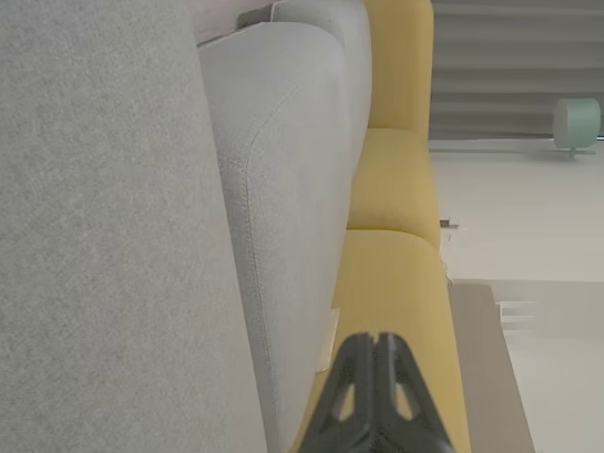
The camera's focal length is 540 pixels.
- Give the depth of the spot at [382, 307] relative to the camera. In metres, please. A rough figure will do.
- 1.37 metres
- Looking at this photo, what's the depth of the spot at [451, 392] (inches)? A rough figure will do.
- 44 inches
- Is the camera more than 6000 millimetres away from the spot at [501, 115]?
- no
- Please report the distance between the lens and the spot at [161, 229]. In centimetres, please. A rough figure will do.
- 29 centimetres
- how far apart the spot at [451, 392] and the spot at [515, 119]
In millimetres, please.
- 3084 millimetres
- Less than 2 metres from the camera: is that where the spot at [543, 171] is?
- no
